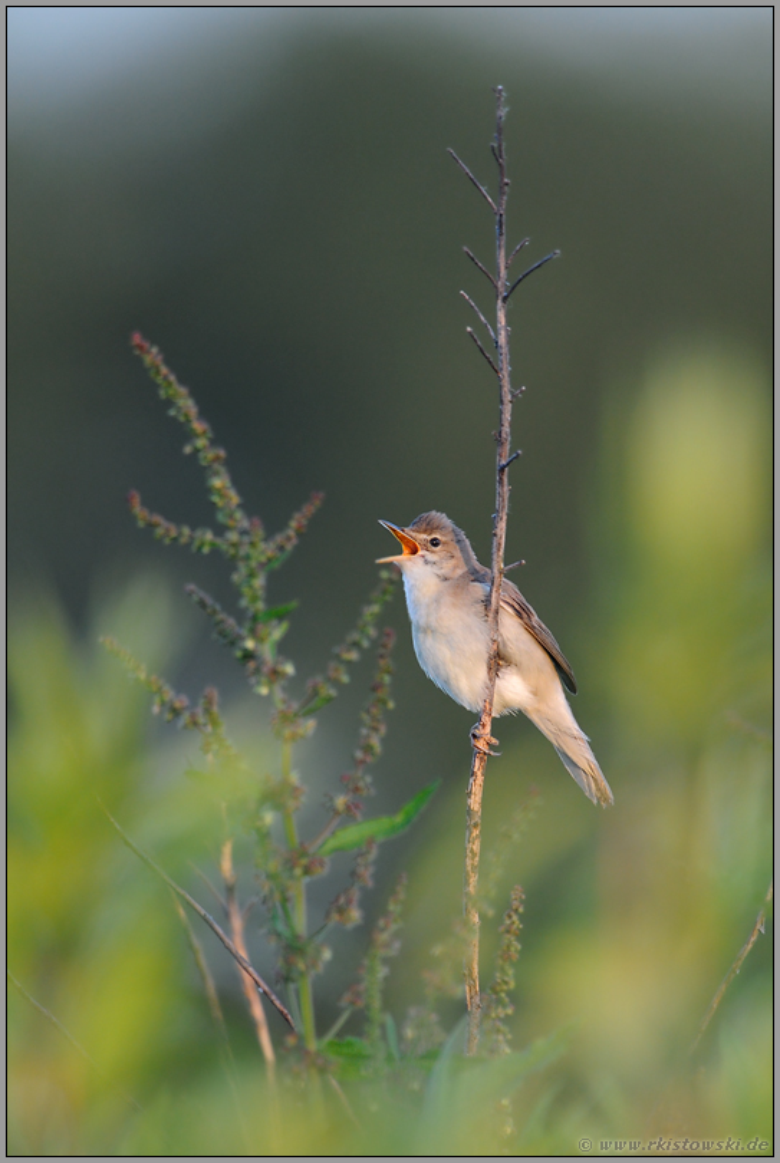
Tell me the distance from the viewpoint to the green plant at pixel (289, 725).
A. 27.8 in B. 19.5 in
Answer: B
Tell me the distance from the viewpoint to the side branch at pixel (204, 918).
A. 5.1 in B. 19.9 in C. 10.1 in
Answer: B
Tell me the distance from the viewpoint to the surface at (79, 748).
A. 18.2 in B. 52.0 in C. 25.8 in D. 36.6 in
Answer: A
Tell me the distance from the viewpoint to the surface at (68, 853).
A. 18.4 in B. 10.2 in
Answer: A
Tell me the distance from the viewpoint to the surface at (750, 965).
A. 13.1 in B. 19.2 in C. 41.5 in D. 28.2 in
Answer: B
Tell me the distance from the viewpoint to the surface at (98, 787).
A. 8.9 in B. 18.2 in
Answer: B
